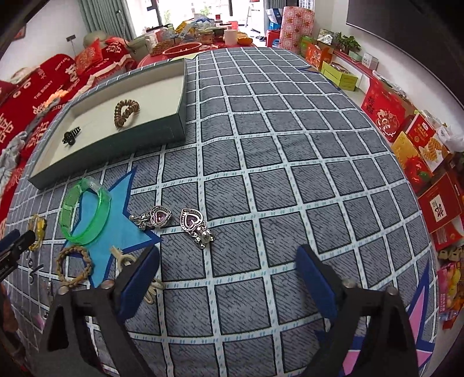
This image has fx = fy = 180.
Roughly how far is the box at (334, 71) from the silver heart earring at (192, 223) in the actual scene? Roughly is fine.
approximately 195 cm
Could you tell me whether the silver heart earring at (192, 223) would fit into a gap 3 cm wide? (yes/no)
yes
